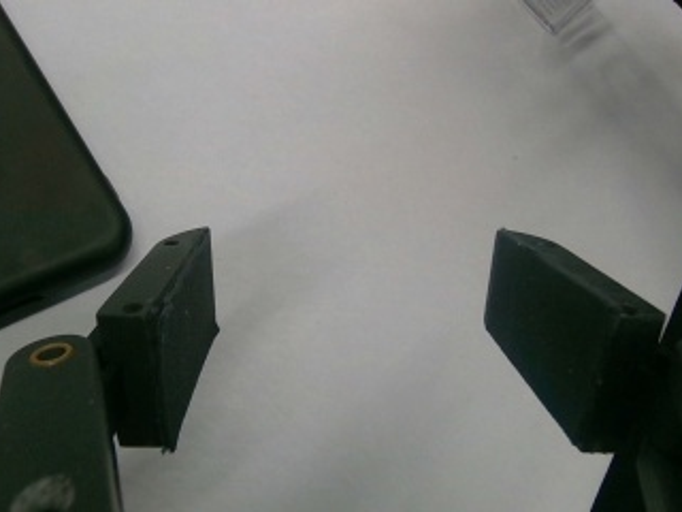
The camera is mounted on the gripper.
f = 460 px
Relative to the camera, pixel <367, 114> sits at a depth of 210 mm.
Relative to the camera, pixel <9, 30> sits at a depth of 139 mm.
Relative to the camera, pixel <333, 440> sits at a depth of 145 mm.
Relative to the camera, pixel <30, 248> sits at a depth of 116 mm.
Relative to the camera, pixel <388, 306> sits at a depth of 174 mm.
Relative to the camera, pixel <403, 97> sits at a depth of 227 mm.
